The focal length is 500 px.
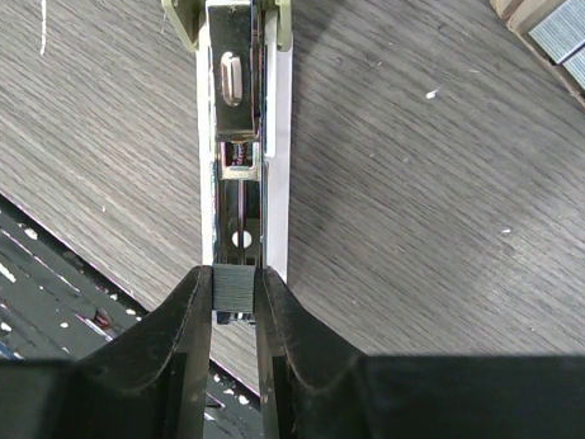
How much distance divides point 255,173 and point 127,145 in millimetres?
67

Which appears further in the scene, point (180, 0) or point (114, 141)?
point (114, 141)

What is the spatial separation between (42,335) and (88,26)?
134mm

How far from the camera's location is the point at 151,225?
19.0 cm

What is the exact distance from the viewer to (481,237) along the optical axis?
0.550ft

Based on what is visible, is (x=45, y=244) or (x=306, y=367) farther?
(x=45, y=244)

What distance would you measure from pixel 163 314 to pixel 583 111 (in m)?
0.133

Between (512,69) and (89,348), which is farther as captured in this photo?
(89,348)

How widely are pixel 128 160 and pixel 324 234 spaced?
79mm

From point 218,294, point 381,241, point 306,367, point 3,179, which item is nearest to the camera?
point 306,367

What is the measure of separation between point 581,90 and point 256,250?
0.101m

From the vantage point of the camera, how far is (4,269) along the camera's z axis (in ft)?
0.687

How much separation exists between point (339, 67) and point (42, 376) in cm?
14.8

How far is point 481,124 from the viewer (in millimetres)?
160

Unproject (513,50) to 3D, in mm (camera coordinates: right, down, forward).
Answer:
(65, -50, 154)

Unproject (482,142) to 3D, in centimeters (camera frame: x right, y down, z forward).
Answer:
(5.9, -2.4, 16.1)

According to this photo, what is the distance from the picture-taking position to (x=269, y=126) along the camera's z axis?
14.2cm

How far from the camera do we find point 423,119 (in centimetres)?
16.3

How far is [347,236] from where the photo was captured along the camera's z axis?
176 millimetres

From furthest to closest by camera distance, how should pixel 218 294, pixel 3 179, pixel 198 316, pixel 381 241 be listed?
pixel 3 179
pixel 381 241
pixel 218 294
pixel 198 316

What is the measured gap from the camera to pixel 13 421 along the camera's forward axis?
0.030 m

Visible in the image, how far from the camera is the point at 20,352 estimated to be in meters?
0.216

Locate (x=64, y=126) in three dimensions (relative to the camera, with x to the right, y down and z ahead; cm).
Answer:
(-9.0, -3.7, 18.8)
